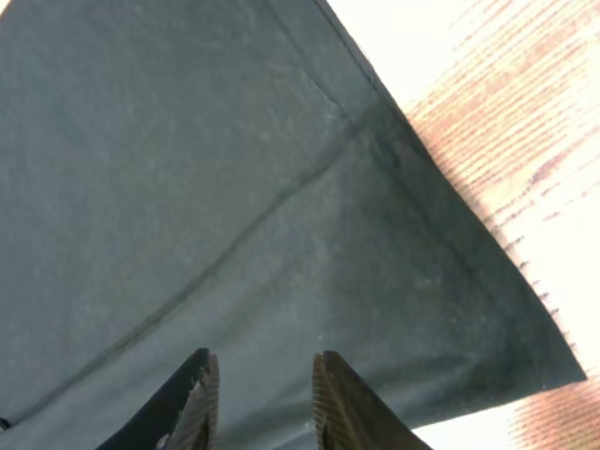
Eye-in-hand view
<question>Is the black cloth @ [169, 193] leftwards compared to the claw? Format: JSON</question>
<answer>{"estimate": true}</answer>
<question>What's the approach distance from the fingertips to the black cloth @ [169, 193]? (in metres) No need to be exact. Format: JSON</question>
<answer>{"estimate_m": 0.15}</answer>
